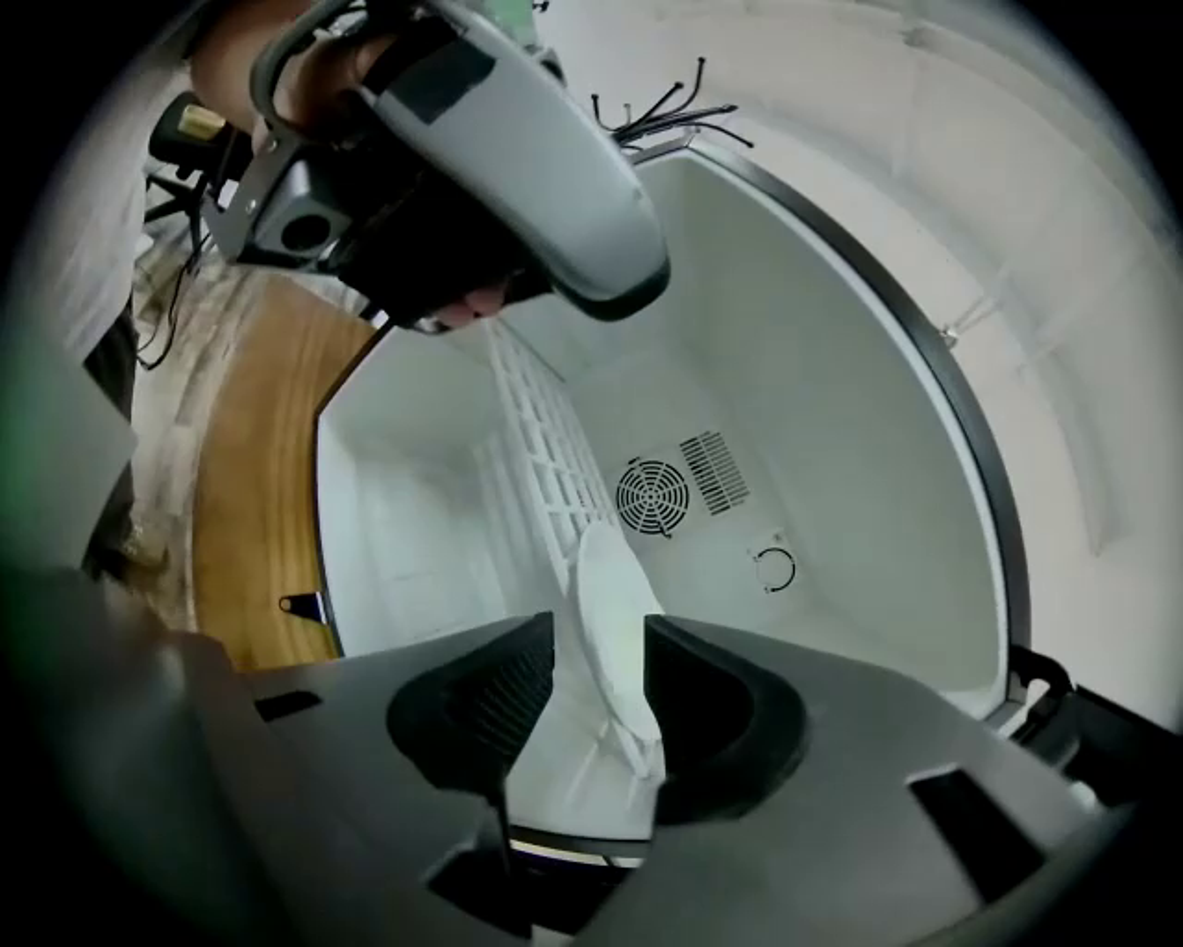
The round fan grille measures 83 mm across.
